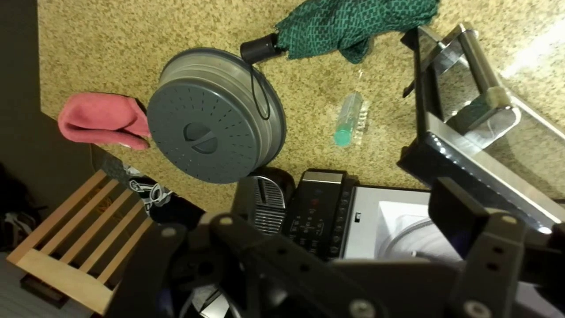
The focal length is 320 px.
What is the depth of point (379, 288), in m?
0.087
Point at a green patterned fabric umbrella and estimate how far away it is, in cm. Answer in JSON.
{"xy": [328, 25], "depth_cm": 41.0}
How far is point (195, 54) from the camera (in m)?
0.547
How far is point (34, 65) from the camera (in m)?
2.004
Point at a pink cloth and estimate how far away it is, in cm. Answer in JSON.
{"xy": [103, 118], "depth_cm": 66.6}
